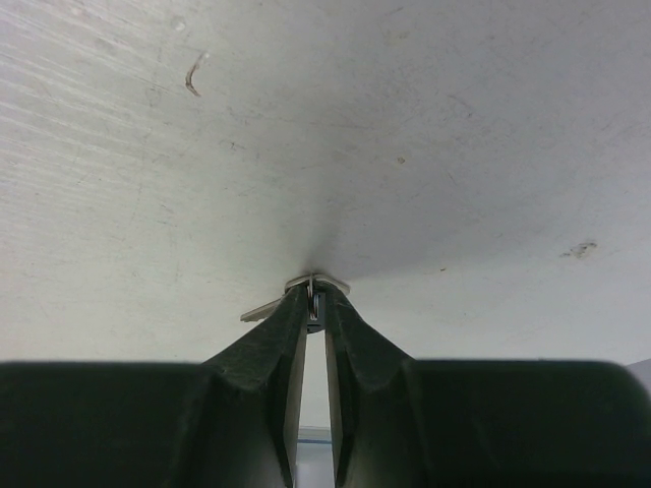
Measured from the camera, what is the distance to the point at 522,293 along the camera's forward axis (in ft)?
0.612

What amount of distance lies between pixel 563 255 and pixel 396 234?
0.074m

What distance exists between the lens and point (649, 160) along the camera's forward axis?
0.116 meters

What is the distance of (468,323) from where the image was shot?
0.213m

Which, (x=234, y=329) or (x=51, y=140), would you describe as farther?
(x=234, y=329)

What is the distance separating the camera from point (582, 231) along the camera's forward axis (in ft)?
0.477

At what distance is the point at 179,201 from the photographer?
4.68 inches

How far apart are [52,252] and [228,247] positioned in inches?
2.36

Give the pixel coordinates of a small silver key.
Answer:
[264, 309]

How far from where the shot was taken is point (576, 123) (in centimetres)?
10.3

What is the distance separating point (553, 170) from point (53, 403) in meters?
0.129

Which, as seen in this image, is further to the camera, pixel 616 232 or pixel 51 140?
pixel 616 232

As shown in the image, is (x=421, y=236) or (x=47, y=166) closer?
(x=47, y=166)

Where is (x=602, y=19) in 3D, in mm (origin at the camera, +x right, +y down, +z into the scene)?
(57, -45, 81)

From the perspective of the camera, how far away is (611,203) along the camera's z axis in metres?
0.132

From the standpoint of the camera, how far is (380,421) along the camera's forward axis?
1.89 inches

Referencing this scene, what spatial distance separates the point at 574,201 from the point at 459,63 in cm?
7.3

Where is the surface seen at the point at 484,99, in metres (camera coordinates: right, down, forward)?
(0.039, -0.034, 0.095)
